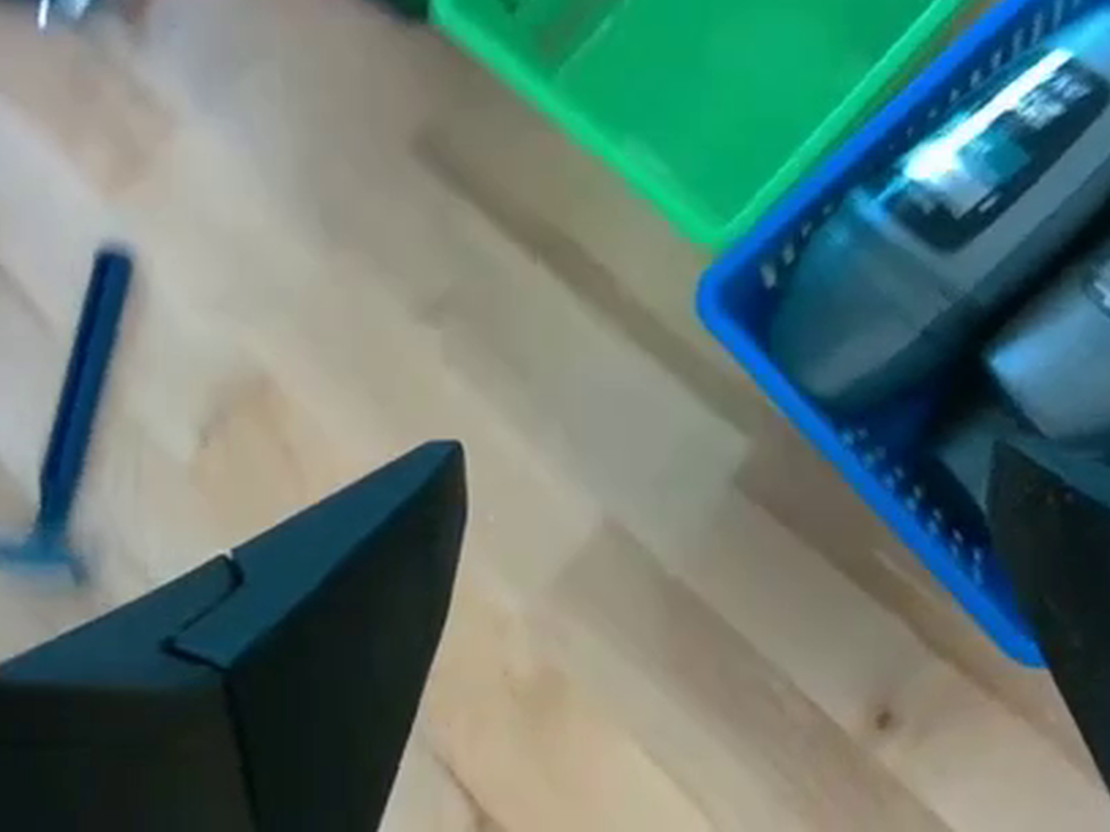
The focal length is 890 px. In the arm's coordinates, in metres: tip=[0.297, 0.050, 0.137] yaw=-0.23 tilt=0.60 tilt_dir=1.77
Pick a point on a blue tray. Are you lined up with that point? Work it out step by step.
Blue tray: at (885, 500)
Where the gripper would land if lowered vertically: (850, 500)
Gap right in the image ≈ 0.012 m
Gap up in the image ≈ 0.000 m
Image right, in the arm's axes = (cos(yaw), sin(yaw)) = (cos(-0.23), sin(-0.23)) = (0.974, -0.228)
Image up, in the arm's axes = (-sin(yaw), cos(yaw)) = (0.228, 0.974)
Move = gap right × image right + gap up × image up = 0.012 × (0.974, -0.228) + 0.000 × (0.228, 0.974) = (0.012, -0.003) m
New position = tip + move = (0.297, 0.050) + (0.012, -0.003) = (0.309, 0.047) m
Length of the move = √(0.012² + (-0.003)²) = 0.012 m
Lined up (within 0.02 m)? 0.012 < 0.02, so yes
